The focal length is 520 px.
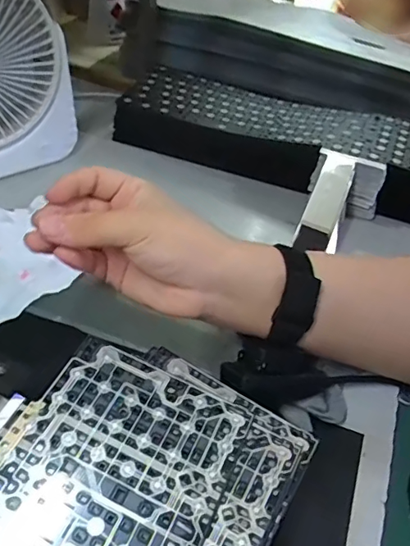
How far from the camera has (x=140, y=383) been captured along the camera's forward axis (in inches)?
12.78

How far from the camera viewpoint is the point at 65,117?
1.816 ft

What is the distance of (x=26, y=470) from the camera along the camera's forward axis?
280 millimetres

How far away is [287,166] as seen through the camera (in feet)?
1.870

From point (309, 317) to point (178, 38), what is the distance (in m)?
0.525

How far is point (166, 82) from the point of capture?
654 millimetres

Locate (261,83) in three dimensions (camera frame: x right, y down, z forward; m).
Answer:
(0.080, -0.266, 0.724)

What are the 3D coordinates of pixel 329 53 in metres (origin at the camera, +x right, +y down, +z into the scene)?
(0.161, -0.284, 0.669)

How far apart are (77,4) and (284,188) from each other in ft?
1.869

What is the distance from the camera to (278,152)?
1.878 feet

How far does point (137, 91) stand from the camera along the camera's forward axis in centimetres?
62.6

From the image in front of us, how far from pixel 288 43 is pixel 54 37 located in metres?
0.318

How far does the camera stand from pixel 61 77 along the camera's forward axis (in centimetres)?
52.5

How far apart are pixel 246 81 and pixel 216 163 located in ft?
0.625

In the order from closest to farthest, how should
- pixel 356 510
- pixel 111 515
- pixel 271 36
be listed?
pixel 111 515 < pixel 356 510 < pixel 271 36

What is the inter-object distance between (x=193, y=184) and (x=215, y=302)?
0.909 feet

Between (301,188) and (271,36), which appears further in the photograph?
(271,36)

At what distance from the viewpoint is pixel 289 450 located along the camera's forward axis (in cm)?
30.9

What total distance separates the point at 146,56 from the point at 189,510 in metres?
0.601

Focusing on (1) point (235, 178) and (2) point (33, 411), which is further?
(1) point (235, 178)

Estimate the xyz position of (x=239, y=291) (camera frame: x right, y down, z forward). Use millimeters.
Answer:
(23, 12, 336)

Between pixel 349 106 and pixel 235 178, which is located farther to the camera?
pixel 349 106

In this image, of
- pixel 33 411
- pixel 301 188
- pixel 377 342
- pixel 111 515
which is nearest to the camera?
pixel 111 515
